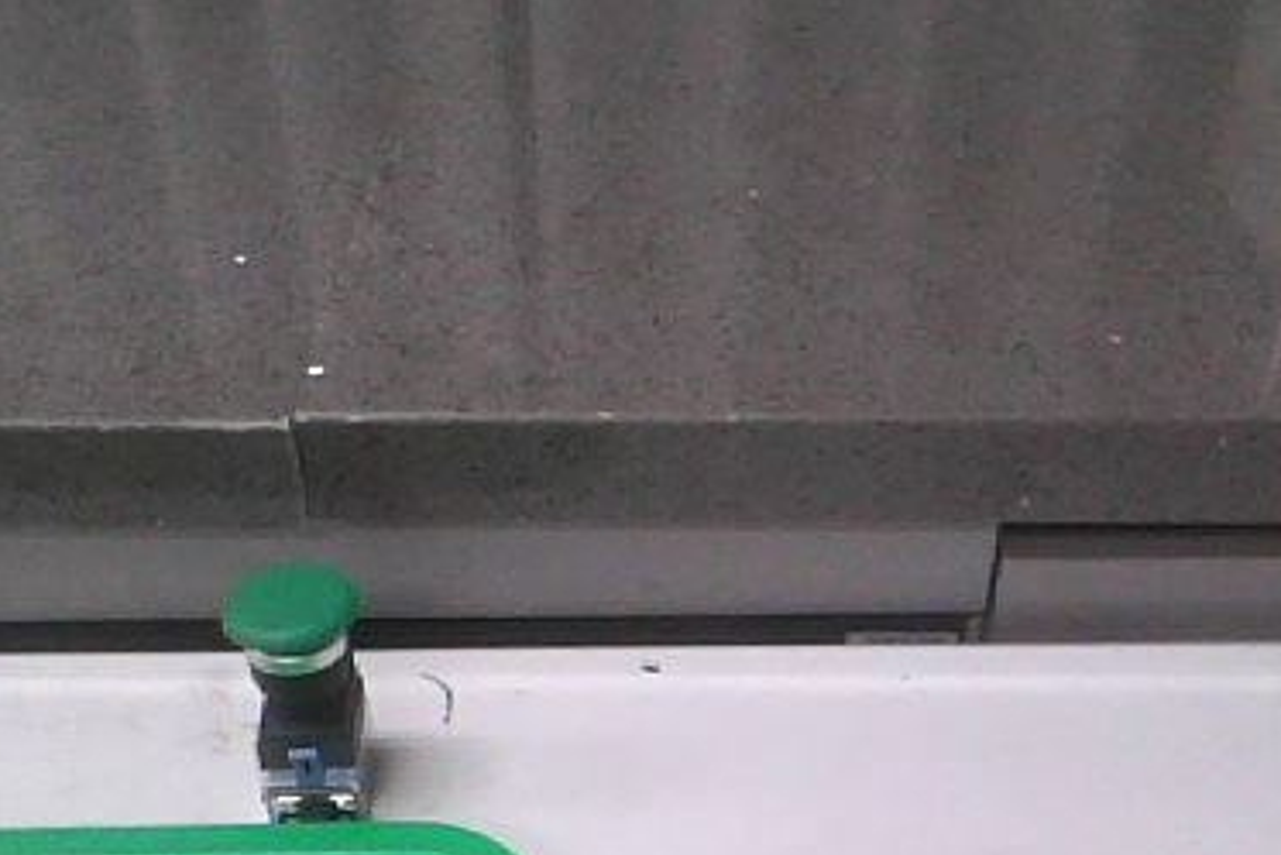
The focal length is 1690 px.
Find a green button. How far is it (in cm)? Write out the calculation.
Pixel: (290, 606)
Endpoints: (224, 609), (355, 609)
Size in the image = 355 − 224 = 131 px
Physical size ≈ 3.7 cm
Depth = focal length × physical size ÷ size in the image = 1690 × 3.7 ÷ 131 = 47.7 cm
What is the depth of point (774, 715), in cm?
55.3
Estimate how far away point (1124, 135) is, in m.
0.687
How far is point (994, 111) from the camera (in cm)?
71.0
